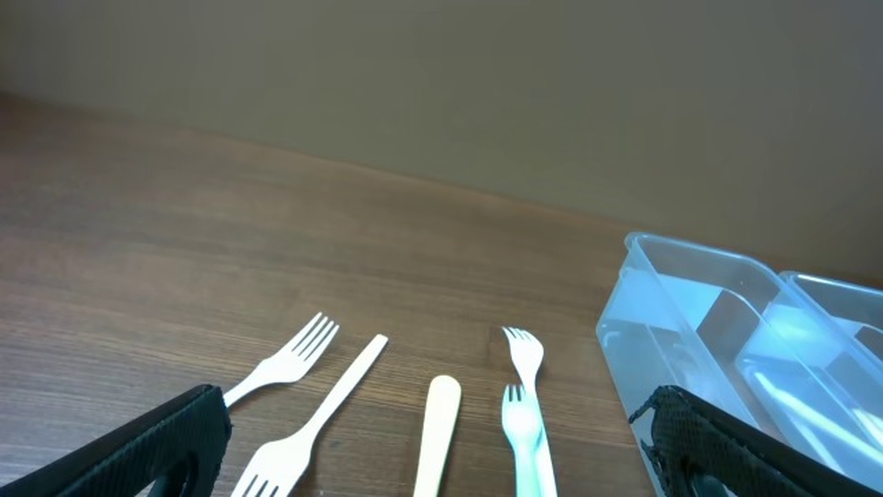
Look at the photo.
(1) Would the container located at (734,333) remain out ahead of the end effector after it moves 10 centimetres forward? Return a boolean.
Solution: true
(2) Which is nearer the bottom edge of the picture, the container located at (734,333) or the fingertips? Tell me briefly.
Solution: The fingertips are closer to the bottom edge than the container located at (734,333).
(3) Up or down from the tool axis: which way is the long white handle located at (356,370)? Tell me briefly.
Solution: It's down in the gripper's frame.
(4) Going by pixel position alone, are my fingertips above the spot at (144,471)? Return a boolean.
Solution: True.
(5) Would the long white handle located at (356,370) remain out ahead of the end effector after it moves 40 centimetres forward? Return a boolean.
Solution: false
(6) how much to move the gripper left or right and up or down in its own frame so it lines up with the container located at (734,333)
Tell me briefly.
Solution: Go 10.4 inches right and 6.8 inches down.
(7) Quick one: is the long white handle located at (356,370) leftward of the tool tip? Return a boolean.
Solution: true
